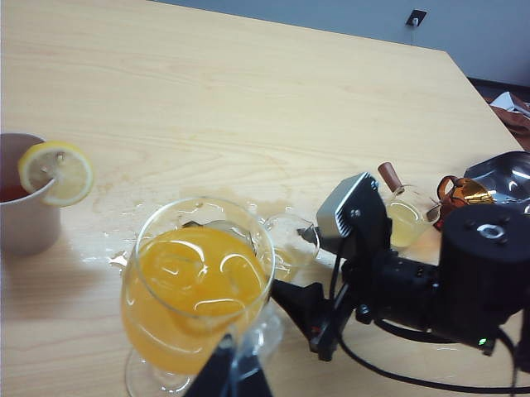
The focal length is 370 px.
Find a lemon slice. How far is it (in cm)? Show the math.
Position in the image: (50, 160)
Edge pixels: (43, 186), (79, 150)
Apparent size = √((79 - 43)² + (186 - 150)²) = 51 px
True size ≈ 4.0 cm
Depth = focal length · true size / apparent size = 370 · 4.0 / 51 = 29.0 cm
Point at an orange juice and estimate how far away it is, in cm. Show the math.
Position in the image: (204, 277)
Edge pixels: (133, 344), (243, 241)
Apparent size = √((243 - 133)² + (344 - 241)²) = 151 px
True size ≈ 7.9 cm
Depth = focal length · true size / apparent size = 370 · 7.9 / 151 = 19.4 cm
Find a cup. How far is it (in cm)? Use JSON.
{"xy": [30, 222], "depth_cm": 30.6}
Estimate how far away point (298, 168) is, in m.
0.517
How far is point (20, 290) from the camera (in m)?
0.326
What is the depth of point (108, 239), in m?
0.378
